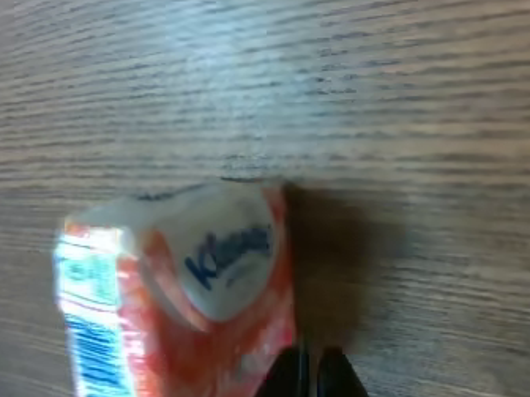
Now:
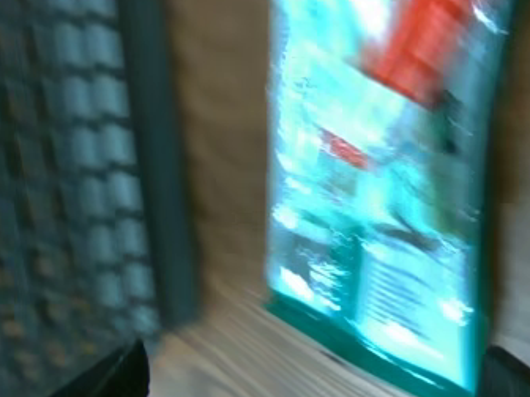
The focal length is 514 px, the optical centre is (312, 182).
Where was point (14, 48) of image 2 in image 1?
out of view
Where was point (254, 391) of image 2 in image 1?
out of view
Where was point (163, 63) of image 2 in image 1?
out of view
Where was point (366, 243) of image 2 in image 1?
out of view
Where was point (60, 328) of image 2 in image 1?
out of view
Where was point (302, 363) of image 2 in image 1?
out of view
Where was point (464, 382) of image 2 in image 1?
out of view
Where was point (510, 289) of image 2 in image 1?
out of view
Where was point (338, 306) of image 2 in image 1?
out of view
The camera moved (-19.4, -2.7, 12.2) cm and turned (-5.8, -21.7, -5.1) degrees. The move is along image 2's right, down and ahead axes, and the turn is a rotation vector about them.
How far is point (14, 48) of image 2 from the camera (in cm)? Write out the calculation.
Match in image 1: out of view, so can't triangulate
Depth ≈ 33.5 cm
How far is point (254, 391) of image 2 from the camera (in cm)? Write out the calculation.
Match in image 1: out of view, so can't triangulate
Depth ≈ 39.7 cm
